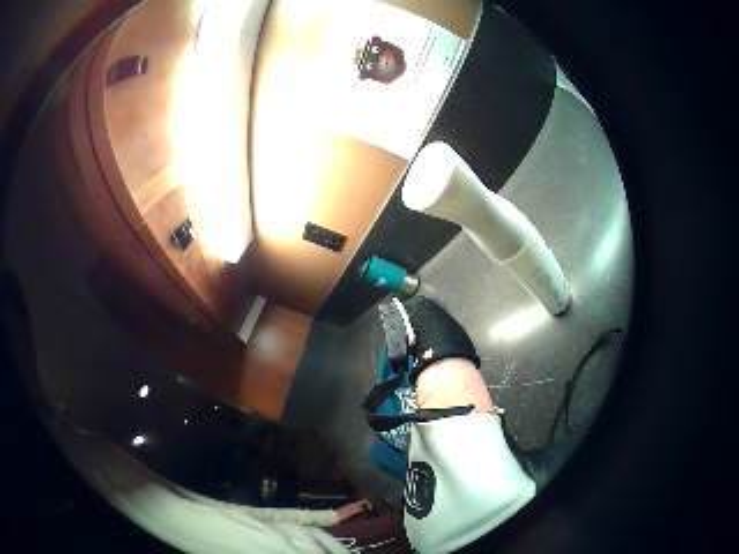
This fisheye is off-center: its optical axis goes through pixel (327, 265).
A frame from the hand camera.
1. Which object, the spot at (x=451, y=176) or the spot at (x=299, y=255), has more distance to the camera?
the spot at (x=299, y=255)
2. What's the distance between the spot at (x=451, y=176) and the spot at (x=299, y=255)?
23.1in
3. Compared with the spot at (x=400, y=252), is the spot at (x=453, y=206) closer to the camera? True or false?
true
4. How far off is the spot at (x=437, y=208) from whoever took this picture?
4.0in
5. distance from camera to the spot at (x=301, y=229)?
21.5in
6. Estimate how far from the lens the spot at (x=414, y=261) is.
19.4in
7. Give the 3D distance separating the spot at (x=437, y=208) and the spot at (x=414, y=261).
17.1in
